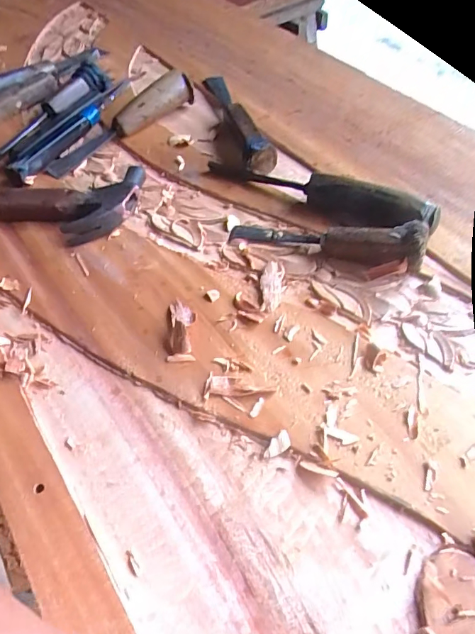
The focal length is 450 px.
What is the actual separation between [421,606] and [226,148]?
475mm

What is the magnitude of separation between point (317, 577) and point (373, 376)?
14.6cm

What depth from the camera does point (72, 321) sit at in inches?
15.60

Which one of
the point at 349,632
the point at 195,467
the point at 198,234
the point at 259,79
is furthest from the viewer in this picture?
the point at 259,79

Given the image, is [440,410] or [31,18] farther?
[31,18]

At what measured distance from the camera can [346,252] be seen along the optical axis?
1.331ft

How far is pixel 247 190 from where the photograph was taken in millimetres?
480

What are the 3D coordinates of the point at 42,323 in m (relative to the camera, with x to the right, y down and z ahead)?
(-0.174, 0.006, 0.398)

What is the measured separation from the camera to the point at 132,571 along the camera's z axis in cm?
28.5

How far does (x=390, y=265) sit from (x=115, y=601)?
32.6 cm

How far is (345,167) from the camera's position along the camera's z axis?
0.494m

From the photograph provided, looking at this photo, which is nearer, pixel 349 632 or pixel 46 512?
pixel 349 632

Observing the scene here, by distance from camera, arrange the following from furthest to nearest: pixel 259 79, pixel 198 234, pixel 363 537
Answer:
pixel 259 79 → pixel 198 234 → pixel 363 537

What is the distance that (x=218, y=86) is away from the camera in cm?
59.9

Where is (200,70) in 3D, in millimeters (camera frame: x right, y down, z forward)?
(-55, -361, 653)

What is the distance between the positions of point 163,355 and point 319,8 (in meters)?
0.927

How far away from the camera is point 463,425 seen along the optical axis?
1.051 feet

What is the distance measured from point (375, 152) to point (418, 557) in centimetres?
41.1

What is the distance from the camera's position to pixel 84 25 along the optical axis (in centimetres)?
73.4

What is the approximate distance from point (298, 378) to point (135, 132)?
0.373 metres

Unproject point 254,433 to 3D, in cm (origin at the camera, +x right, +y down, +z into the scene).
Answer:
(1.3, 8.6, 33.0)

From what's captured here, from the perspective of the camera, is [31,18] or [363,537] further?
[31,18]

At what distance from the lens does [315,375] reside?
0.352 metres
